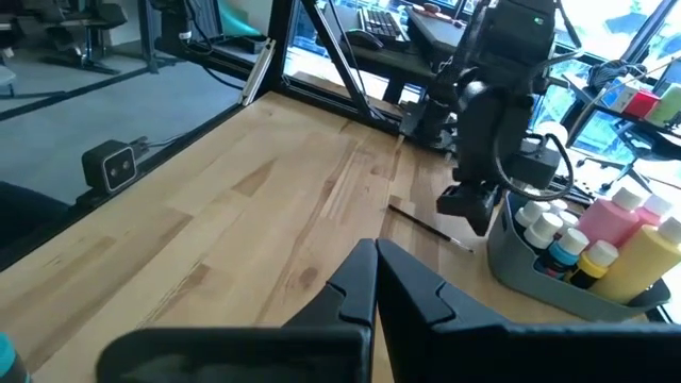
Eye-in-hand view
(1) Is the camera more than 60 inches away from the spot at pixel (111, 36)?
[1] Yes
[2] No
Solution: [1]
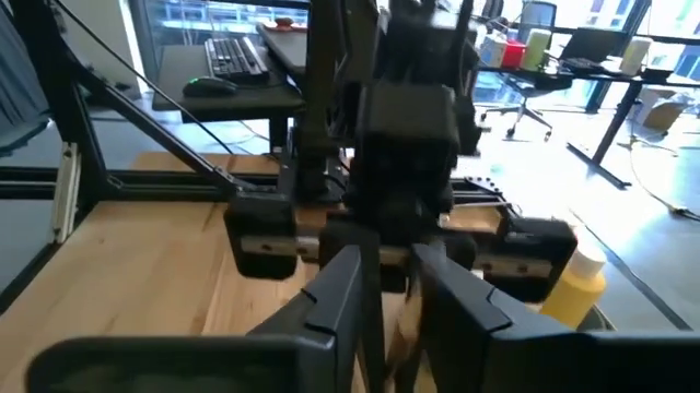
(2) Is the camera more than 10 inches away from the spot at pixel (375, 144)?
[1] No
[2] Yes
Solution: [1]
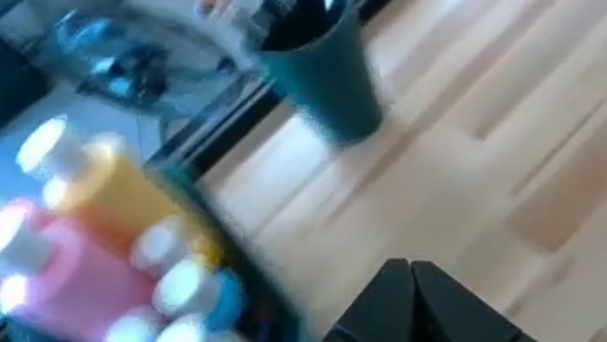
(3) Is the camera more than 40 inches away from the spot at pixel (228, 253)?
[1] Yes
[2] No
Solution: [2]
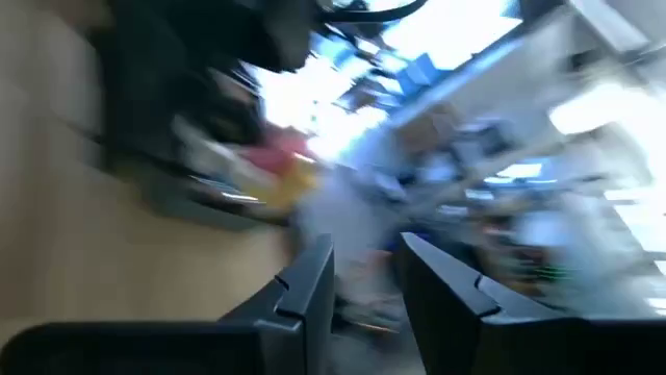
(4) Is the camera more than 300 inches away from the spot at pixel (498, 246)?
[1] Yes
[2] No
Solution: [2]
